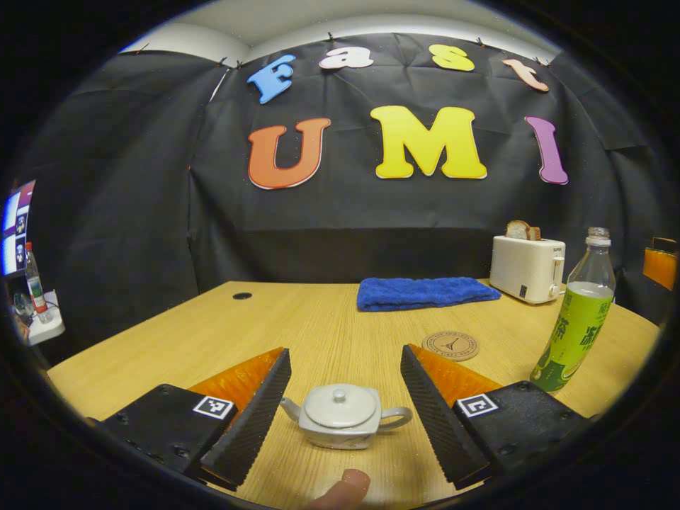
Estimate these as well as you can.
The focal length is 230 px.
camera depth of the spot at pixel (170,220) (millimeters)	644
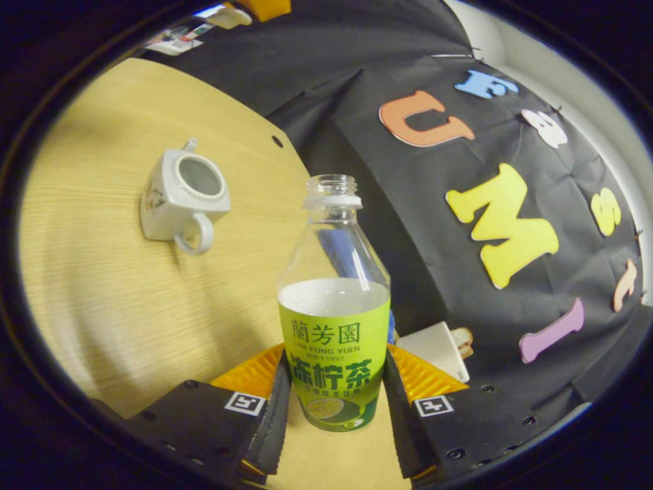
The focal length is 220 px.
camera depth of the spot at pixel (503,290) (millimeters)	454
